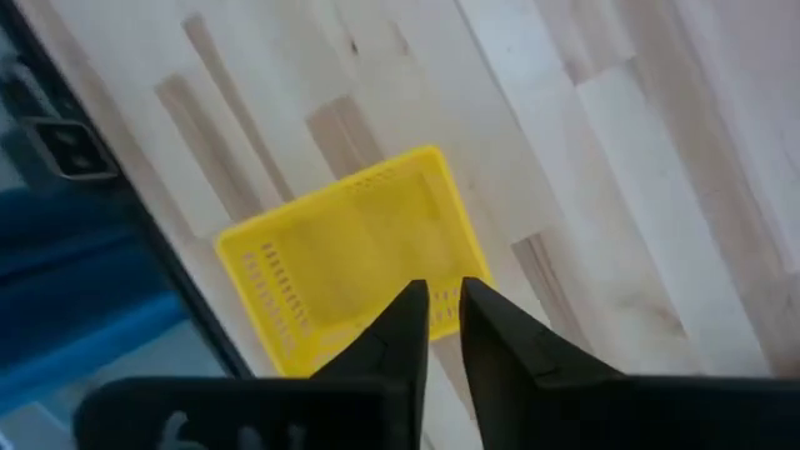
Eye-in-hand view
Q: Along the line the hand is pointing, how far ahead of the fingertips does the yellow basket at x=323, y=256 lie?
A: 19.1 centimetres
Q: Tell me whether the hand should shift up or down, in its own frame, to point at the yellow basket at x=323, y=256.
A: Down
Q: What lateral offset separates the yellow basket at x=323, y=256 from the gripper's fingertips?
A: Left: 7.5 centimetres
